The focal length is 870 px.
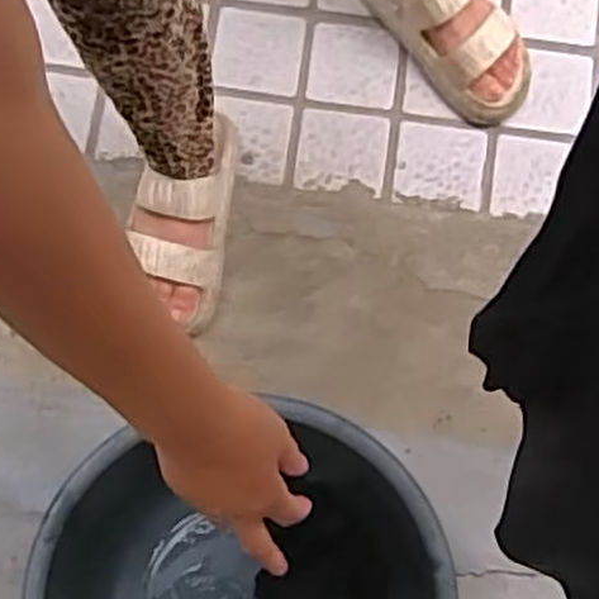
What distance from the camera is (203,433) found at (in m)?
0.475

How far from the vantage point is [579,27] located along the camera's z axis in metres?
1.185

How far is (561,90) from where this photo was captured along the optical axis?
3.722 ft

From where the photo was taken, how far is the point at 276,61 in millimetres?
1154

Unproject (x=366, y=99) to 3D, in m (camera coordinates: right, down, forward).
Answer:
(0.083, -0.241, 1.144)

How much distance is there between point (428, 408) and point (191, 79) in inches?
16.63

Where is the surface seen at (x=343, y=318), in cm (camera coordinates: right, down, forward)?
(5.2, 2.6, 104.2)

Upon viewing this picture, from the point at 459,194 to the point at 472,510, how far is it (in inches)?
16.28

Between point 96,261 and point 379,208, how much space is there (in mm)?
747

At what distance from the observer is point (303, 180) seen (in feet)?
3.592

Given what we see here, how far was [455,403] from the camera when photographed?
967 millimetres

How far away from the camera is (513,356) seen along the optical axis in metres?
0.393

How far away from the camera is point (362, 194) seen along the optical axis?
109.6 centimetres

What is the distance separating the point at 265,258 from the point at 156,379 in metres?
0.630

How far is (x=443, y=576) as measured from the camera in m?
0.698

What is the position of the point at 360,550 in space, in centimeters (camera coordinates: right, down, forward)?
(5.6, 23.2, 77.7)

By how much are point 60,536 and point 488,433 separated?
0.467 m
